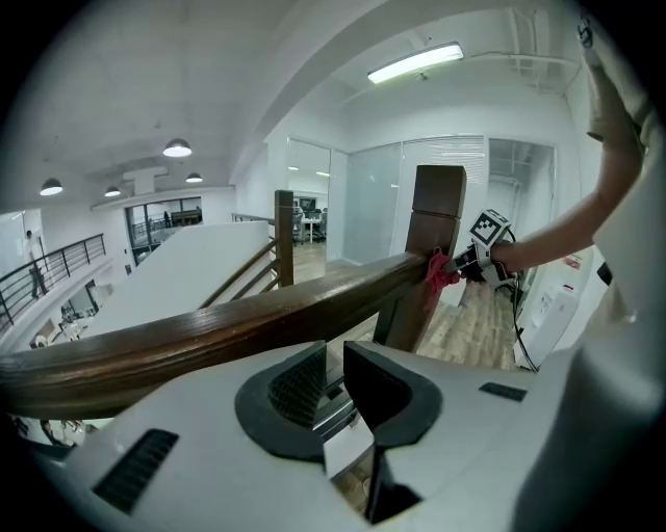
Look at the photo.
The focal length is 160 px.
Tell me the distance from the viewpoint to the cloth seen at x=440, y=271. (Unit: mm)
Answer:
Roughly 365 mm from the viewpoint.
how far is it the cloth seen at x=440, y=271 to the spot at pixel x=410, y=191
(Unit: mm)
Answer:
roughly 2505 mm
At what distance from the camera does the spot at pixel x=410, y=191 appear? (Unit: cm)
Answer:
The depth is 231.0 cm.
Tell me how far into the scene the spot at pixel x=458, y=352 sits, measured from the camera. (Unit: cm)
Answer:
It's roughly 121.3 cm from the lens.
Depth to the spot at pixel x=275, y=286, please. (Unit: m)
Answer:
1.815 m from the camera.
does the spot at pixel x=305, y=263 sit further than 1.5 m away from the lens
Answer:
Yes
